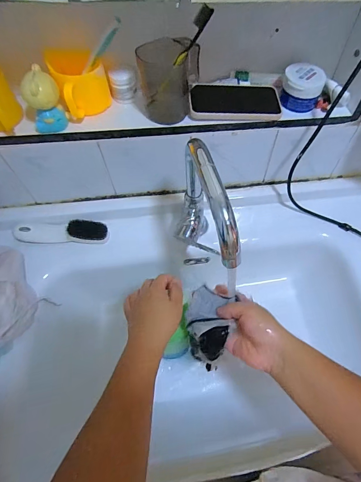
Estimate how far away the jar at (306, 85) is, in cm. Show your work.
Edge pixels: (303, 62), (303, 113)
Real span across the line of sight ≈ 8.4 cm
Apparent span = 113 − 62 = 51 px
Focal length ≈ 290 px
Depth = focal length × real span / apparent span = 290 × 8.4 / 51 = 47.8 cm
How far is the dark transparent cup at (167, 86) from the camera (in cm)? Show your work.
Edge pixels: (167, 37), (167, 125)
Real span across the line of sight ≈ 13.4 cm
Apparent span = 125 − 37 = 88 px
Depth = focal length × real span / apparent span = 290 × 13.4 / 88 = 44.2 cm
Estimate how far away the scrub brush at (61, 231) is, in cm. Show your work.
Edge pixels: (13, 232), (108, 231)
Real span across the line of sight ≈ 18.0 cm
Apparent span = √((108 − 13)² + (232 − 231)²) = 95 px
Depth = focal length × real span / apparent span = 290 × 18.0 / 95 = 54.9 cm
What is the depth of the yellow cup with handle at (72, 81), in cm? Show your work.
Edge pixels: (66, 49), (98, 114)
Real span across the line of sight ≈ 11.2 cm
Apparent span = √((98 − 66)² + (114 − 49)²) = 72 px
Depth = focal length × real span / apparent span = 290 × 11.2 / 72 = 45.1 cm
